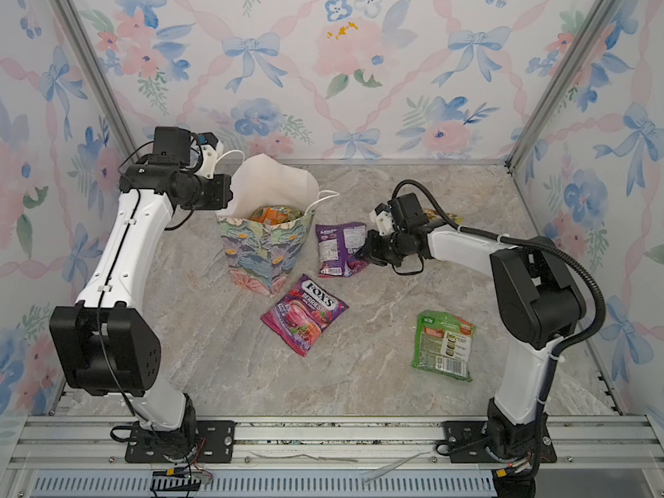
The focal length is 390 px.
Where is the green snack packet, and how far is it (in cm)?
(444, 342), 87.4 cm
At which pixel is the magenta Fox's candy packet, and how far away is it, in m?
(298, 320), 0.880 m
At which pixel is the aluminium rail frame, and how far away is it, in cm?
(277, 458), 74.1 cm
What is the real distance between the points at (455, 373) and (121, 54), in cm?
107.4
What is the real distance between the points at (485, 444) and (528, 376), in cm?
26.5
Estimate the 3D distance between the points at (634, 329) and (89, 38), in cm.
137.6
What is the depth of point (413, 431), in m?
0.78
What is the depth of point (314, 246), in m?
1.04
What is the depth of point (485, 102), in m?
1.11
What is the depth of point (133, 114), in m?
1.13
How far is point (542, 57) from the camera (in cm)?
100.4
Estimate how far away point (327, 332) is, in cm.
88.8
